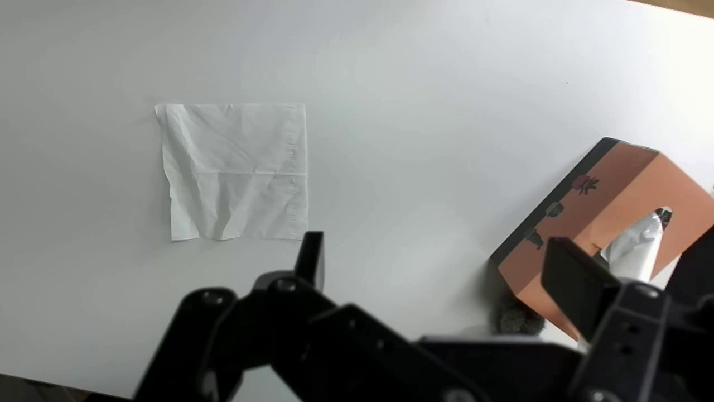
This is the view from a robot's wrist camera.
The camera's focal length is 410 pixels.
Question: I'm about to grab the white creased tissue located at 239,173. How wide is it?
Answer: 21.6 centimetres

Question: How much distance separates the camera from the white creased tissue located at 239,173?
Answer: 61.6 centimetres

